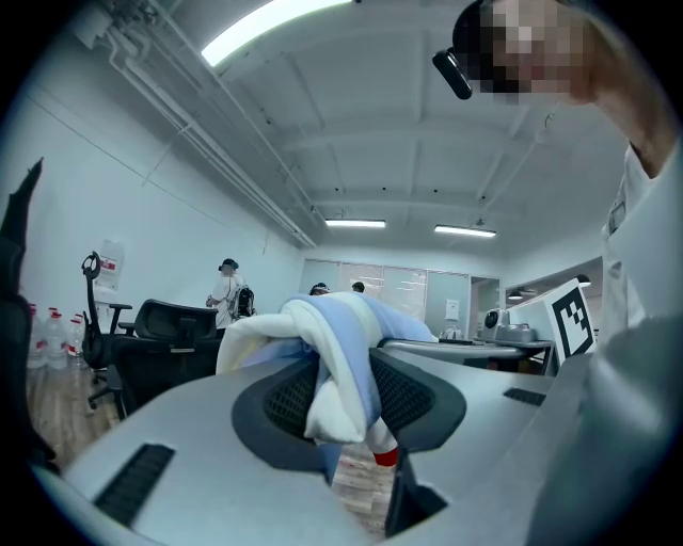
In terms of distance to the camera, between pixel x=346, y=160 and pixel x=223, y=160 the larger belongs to pixel x=346, y=160.
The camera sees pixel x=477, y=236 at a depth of 3.28 m.
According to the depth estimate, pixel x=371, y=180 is 2.86 m from the camera.
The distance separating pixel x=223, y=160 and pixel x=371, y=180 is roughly 2.49 m.
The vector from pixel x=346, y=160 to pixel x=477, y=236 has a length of 3.57 m.
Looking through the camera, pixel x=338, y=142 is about 2.13 m away.
